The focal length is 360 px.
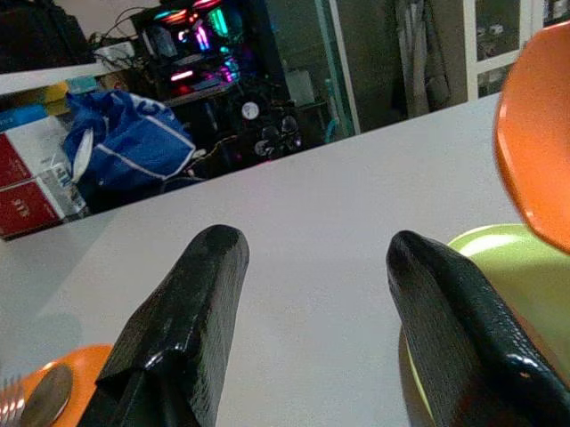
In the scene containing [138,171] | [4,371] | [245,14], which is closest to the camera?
[4,371]

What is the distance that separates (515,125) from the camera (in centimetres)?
23.7

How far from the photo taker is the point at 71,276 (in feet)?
1.75

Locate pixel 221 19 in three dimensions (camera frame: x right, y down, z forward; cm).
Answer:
(-22.0, -64.4, 118.4)

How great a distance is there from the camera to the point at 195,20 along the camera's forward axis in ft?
3.85

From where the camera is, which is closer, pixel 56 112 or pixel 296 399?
pixel 296 399

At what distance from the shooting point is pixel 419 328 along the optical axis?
3.32 inches

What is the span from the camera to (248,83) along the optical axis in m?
1.06

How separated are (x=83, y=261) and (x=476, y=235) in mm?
555

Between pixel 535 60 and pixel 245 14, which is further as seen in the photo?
pixel 245 14

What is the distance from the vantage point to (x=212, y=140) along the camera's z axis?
43.61 inches

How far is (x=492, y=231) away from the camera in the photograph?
319mm

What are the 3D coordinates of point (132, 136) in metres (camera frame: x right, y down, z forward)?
(-0.370, -0.182, 0.852)

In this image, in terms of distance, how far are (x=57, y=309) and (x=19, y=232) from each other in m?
0.49

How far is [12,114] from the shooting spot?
78.1 cm

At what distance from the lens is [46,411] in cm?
28.9

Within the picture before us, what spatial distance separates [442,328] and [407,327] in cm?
2.3

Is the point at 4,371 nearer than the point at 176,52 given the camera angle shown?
Yes

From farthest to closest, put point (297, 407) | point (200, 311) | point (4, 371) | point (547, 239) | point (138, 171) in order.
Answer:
point (138, 171), point (4, 371), point (297, 407), point (547, 239), point (200, 311)

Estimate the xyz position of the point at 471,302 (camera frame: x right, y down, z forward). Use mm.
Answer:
(34, 16, 66)

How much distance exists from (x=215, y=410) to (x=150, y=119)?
0.90 meters

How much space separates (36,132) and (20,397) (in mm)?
701

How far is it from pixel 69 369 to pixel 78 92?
30.44 inches
